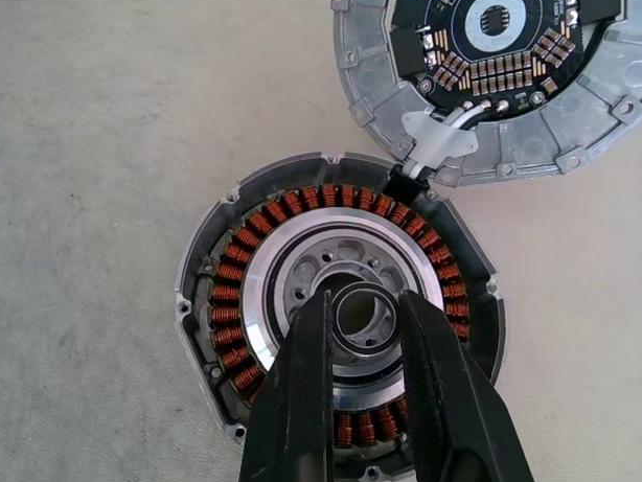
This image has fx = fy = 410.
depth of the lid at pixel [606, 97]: 100 millimetres
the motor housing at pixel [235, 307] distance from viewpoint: 110 millimetres
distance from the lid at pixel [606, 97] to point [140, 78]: 157 millimetres
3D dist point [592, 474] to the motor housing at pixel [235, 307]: 119 millimetres
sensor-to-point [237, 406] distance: 105 millimetres
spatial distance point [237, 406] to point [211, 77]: 129 millimetres
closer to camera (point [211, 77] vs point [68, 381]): point [68, 381]
